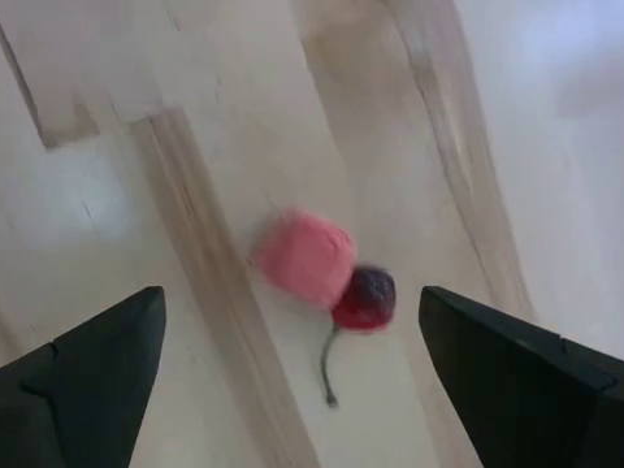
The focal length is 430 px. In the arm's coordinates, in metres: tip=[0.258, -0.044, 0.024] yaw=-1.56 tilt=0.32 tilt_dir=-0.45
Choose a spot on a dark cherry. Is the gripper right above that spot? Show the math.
Dark cherry: pixel (367, 299)
Going straight down, the gripper lands at: (293, 293)
Offset right in the picture ≈ 0.024 m
Offset up in the picture ≈ -0.003 m
Picture right, in the arm's axes = (cos(yaw), sin(yaw)) = (cos(-1.56), sin(-1.56)) = (0.011, -1.000)
Picture up, in the arm's axes = (-sin(yaw), cos(yaw)) = (1.000, 0.011)
Move = offset right × picture right + offset up × picture up = 0.024 × (0.011, -1.000) + (-0.003) × (1.000, 0.011) = (-0.003, -0.024) m
New position = tip + move = (0.258, -0.044) + (-0.003, -0.024) = (0.255, -0.068) m
Length of the move = √((-0.003)² + (-0.024)²) = 0.024 m
Lined up (within 0.02 m)? 0.024 ≥ 0.02, so no
